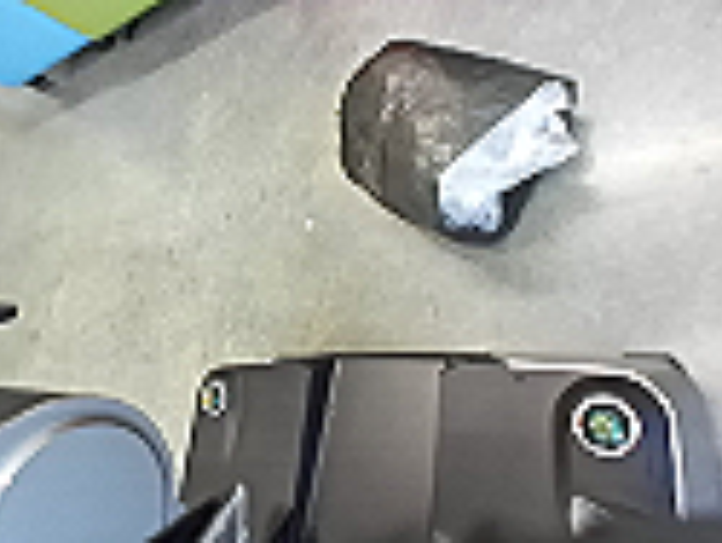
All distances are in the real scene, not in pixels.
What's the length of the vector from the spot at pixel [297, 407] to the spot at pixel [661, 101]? 68.6 cm
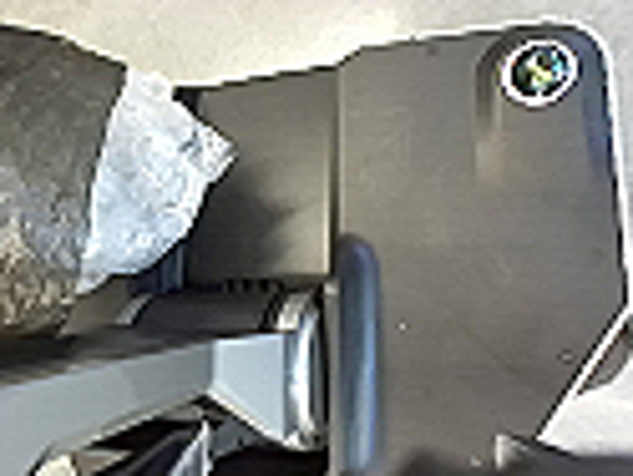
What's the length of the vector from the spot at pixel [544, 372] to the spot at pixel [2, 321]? 37.4 cm
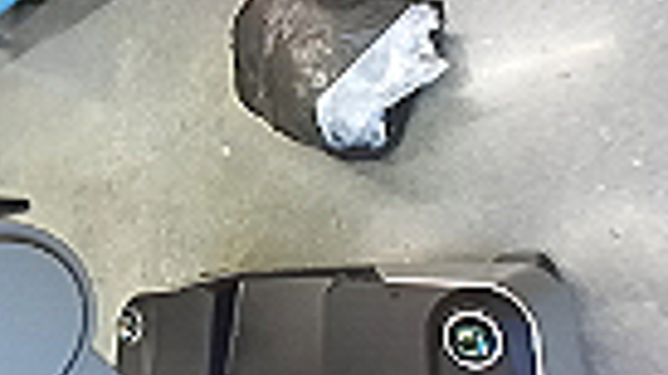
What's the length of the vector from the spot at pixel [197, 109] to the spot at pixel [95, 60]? 55.4 cm
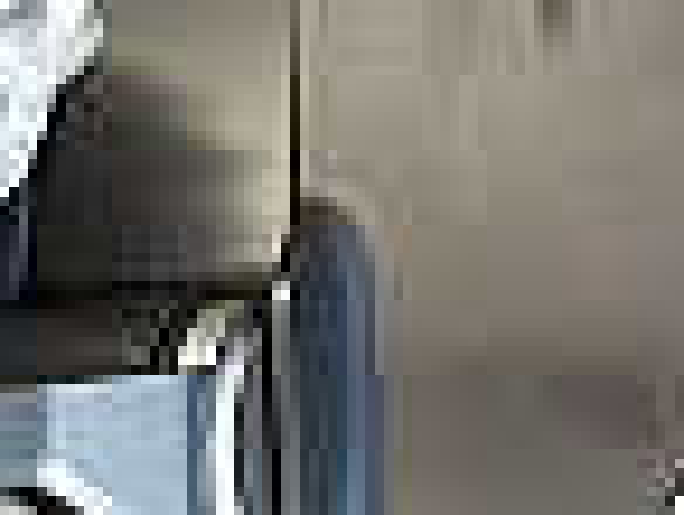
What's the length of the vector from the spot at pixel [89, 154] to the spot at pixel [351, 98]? 18.1 cm
